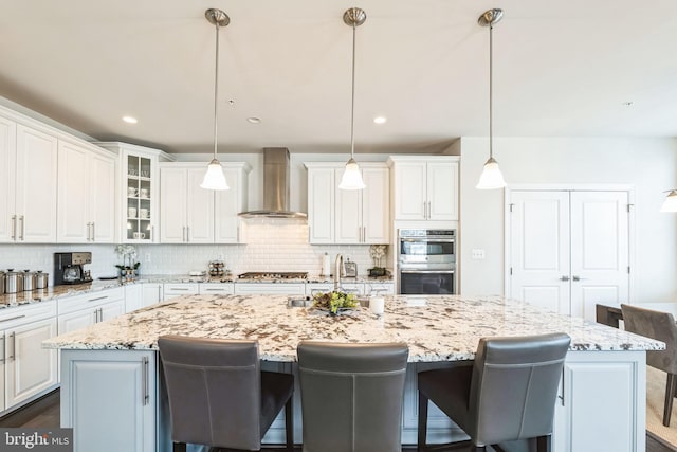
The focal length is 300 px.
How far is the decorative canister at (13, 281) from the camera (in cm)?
269.1
